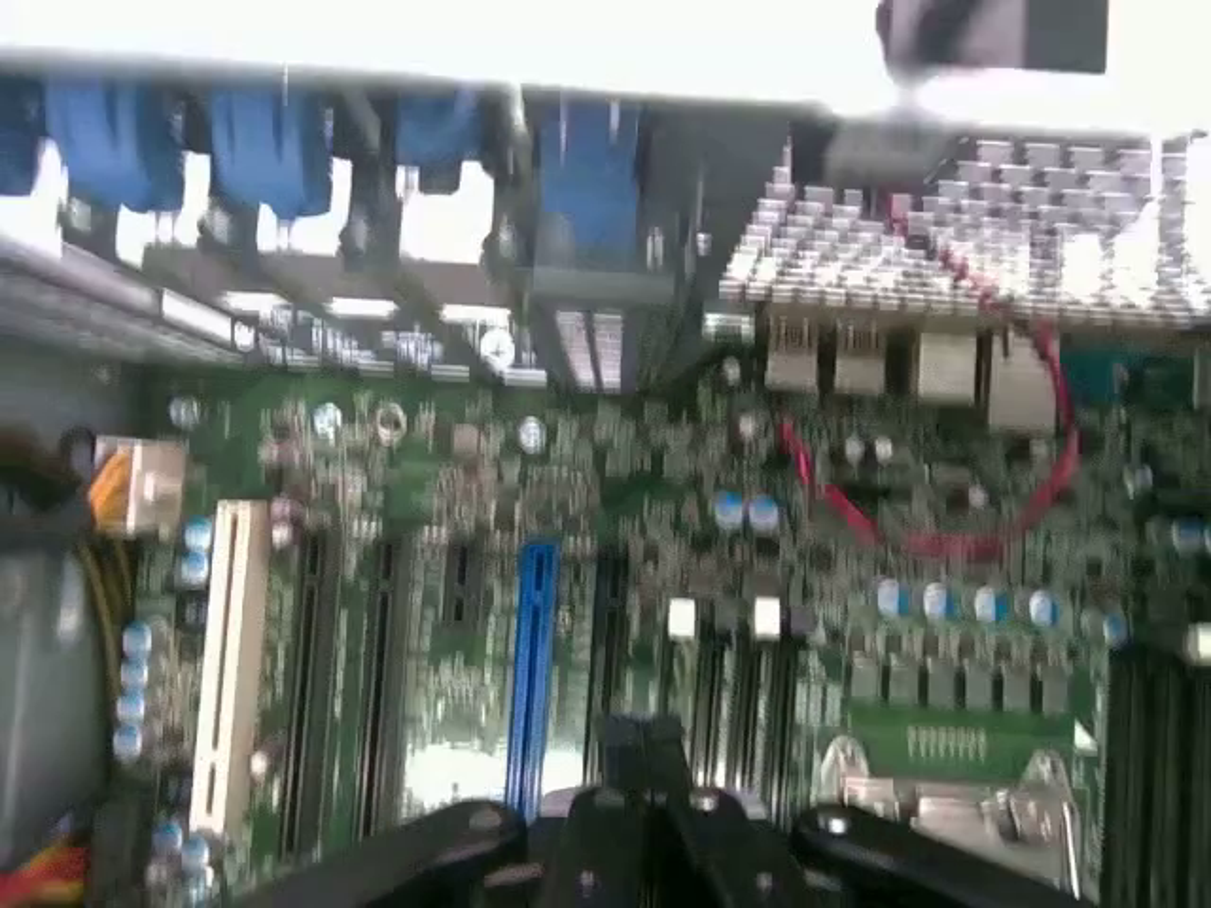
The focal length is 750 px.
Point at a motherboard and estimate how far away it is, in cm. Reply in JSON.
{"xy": [419, 576], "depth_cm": 20.9}
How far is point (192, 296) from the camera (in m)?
0.134
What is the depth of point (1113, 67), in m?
0.062
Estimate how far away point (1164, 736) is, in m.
0.202
